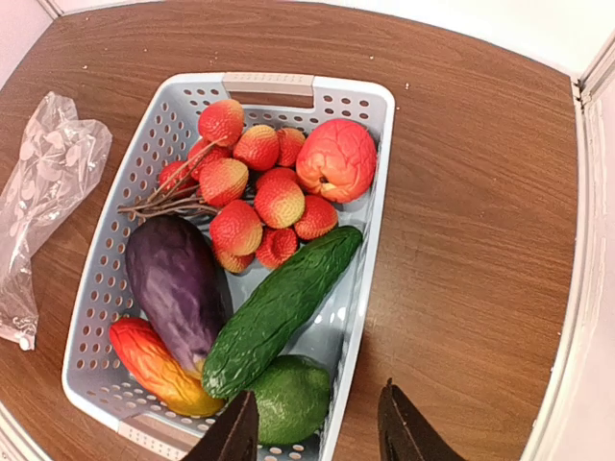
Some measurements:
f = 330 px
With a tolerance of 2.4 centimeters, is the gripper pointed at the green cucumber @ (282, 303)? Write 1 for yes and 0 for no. 0
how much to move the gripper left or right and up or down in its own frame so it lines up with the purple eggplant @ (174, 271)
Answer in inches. In gripper coordinates, pointing the fingers straight at the purple eggplant @ (174, 271) calls for a shift of 4.0 inches to the left and 1.1 inches down.
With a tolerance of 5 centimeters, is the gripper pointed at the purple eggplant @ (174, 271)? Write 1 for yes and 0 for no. 0
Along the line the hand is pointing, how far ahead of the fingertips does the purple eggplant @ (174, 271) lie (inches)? The fingertips would draw level with the purple eggplant @ (174, 271) after a forward move of 4.9 inches.
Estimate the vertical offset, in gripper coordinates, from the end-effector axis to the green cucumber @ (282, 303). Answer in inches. The TCP, moving up or down in the gripper's own frame to center on the green cucumber @ (282, 303), needs to go 1.8 inches down.
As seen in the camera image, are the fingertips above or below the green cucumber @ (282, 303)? In the camera image, the fingertips are below the green cucumber @ (282, 303).
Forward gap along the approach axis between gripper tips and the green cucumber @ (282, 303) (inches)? Depth-wise, along the approach, the green cucumber @ (282, 303) lies in front of the fingers by 4.6 inches.
